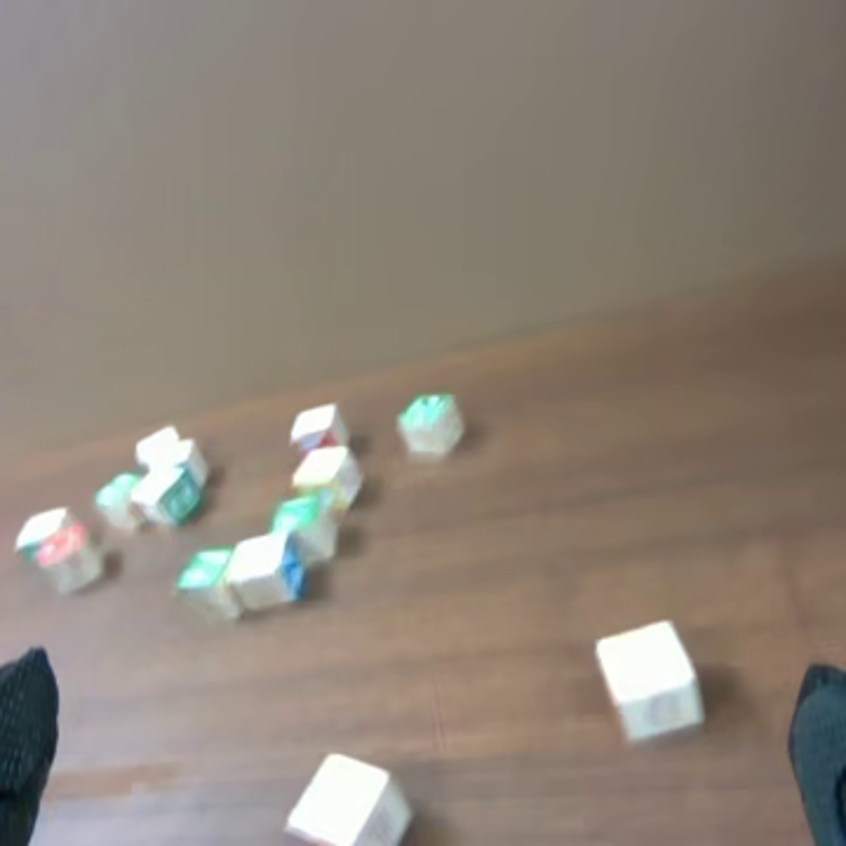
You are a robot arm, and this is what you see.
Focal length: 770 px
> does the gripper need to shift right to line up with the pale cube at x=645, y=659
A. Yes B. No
A. Yes
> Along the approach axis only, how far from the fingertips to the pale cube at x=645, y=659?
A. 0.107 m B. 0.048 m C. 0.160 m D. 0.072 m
C. 0.160 m
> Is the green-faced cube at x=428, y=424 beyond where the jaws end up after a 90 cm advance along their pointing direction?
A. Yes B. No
B. No
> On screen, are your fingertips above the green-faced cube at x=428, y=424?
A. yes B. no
B. no
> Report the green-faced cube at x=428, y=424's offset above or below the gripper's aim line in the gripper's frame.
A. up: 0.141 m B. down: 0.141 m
B. down: 0.141 m
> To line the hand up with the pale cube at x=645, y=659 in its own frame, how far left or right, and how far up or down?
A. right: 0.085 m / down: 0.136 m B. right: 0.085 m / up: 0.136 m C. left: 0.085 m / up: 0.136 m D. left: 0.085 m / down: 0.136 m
A. right: 0.085 m / down: 0.136 m
